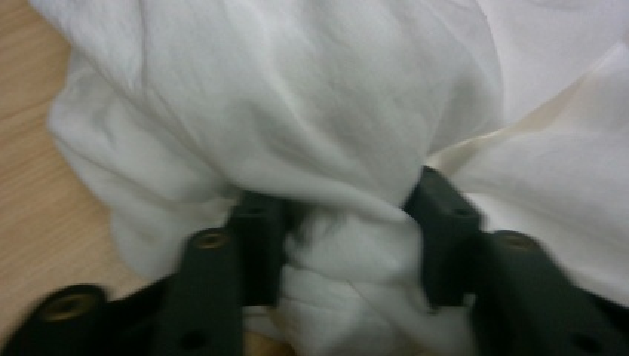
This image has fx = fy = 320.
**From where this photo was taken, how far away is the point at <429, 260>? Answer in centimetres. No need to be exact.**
Somewhere near 8 cm.

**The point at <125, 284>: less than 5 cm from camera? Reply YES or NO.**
NO

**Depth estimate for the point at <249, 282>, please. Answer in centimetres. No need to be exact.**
Around 8 cm.

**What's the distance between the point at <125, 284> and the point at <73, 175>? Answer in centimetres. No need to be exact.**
Estimated: 4 cm.

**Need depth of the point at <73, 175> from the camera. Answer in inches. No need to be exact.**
Roughly 4 in.

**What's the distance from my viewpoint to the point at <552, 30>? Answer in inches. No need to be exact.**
About 6 in.

